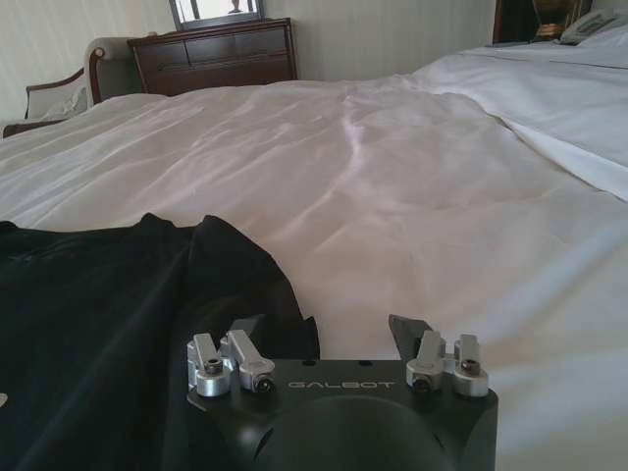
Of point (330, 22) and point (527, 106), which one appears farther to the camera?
point (330, 22)

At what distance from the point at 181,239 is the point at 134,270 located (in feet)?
0.18

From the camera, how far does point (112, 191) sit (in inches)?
19.38

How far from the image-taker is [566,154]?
0.41m

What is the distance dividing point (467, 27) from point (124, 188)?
320.7 centimetres

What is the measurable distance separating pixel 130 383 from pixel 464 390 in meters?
0.17

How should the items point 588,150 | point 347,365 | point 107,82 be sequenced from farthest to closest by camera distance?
point 107,82, point 588,150, point 347,365

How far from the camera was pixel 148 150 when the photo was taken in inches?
25.75

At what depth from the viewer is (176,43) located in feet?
8.47

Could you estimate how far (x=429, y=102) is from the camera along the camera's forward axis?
28.58 inches

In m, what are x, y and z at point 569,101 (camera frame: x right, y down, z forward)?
(0.332, -0.176, 0.486)

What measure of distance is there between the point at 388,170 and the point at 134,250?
28.7 centimetres

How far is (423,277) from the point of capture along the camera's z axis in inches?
10.39

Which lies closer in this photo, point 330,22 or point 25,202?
point 25,202

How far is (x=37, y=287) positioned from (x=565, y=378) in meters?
0.36

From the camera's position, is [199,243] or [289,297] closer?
[289,297]

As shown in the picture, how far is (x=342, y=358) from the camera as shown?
0.22 metres

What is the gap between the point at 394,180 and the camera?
42.8 cm

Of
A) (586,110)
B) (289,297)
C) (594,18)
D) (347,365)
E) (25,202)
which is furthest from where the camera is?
(594,18)

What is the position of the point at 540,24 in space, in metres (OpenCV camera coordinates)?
(1.122, -1.048, 1.849)

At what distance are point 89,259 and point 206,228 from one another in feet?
0.39

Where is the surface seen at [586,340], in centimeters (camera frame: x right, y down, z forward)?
(14.5, 5.4, 19.9)

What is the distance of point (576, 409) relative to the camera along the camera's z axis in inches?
6.70
